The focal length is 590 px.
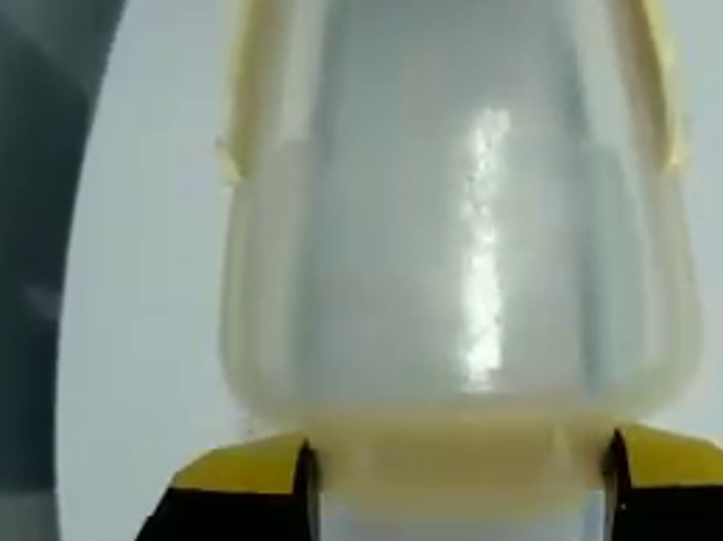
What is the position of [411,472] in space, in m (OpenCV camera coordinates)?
(0.010, 0.045, 0.126)

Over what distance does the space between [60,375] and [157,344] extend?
56 mm

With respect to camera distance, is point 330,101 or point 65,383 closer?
point 330,101

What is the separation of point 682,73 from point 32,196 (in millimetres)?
318

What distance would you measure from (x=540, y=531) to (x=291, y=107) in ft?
0.567

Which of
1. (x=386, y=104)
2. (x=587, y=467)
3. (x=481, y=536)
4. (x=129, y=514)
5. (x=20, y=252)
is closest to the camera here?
(x=587, y=467)

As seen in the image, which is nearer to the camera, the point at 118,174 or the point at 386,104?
the point at 386,104

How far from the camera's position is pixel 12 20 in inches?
9.88

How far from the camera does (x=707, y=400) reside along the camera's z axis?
195 millimetres

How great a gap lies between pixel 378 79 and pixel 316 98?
21 mm

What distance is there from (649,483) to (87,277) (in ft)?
0.789

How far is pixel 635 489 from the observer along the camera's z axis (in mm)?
86

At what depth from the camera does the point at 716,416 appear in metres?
0.192

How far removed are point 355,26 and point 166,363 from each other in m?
0.154

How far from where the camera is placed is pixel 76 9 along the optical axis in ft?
0.927

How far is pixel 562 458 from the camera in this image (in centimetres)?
11.9

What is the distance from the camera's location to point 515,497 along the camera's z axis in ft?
0.403

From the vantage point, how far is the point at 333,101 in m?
0.184

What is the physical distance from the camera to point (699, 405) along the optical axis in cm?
19.5

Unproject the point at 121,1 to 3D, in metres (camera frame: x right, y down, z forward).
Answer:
(-0.150, -0.151, 0.307)

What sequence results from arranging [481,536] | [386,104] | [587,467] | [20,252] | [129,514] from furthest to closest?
[20,252]
[129,514]
[481,536]
[386,104]
[587,467]

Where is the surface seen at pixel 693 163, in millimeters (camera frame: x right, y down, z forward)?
(137, -41, 215)

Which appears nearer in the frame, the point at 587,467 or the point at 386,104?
the point at 587,467
